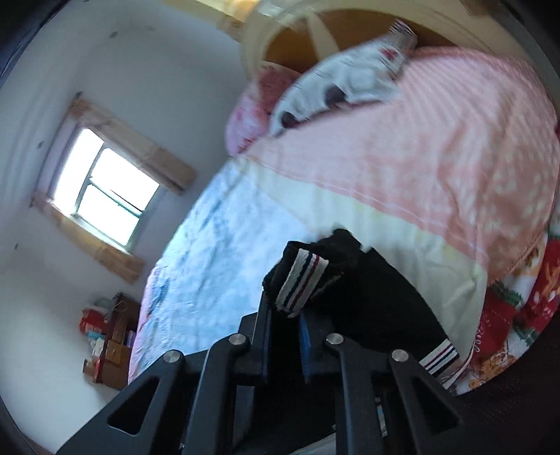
Between the surface at (175,250) and the surface at (356,134), which is nearer the lens?
the surface at (356,134)

In this picture, how far from the camera is the surface at (224,320), in cm?
40.0 cm

Estimate the camera's range to the surface at (166,342). Answer in cm.
60.7 cm

Which sits in front relative to the camera, the surface at (122,265) or the surface at (262,214)?
the surface at (262,214)

From the viewpoint of this shot, is the surface at (178,206) under 530 cm away? Reply YES or NO.
YES

